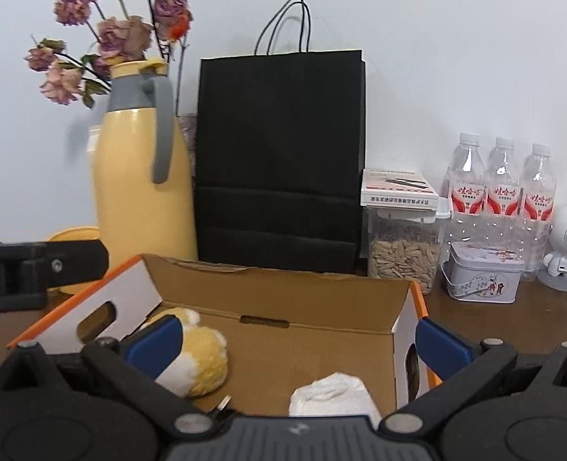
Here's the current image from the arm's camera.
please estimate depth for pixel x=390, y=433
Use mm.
53 millimeters or so.
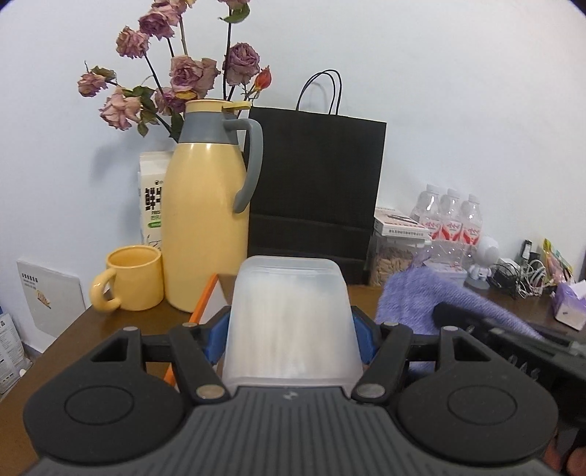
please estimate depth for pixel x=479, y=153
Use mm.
547 millimeters or so.
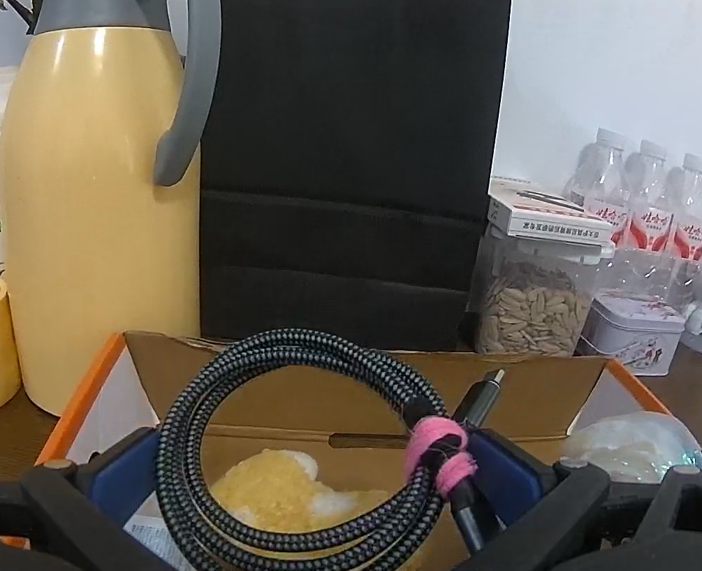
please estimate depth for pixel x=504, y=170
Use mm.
529 millimeters or so.
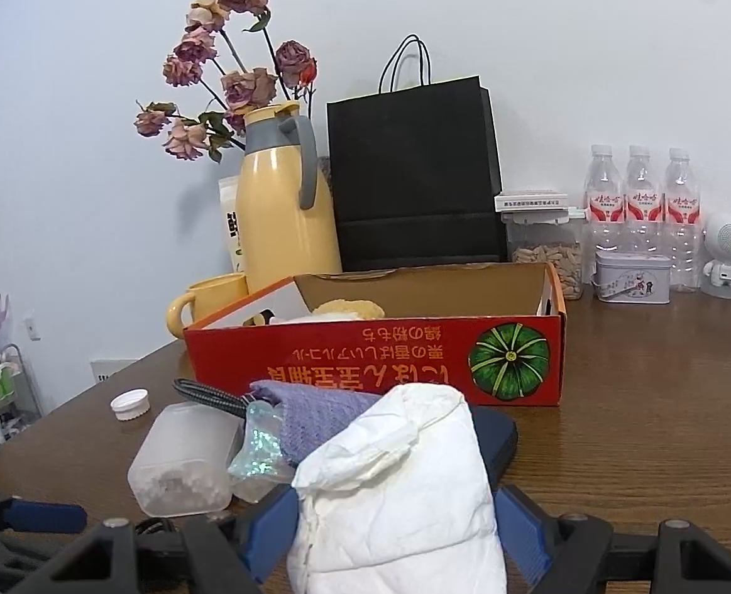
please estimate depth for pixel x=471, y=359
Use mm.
327 millimeters or so.
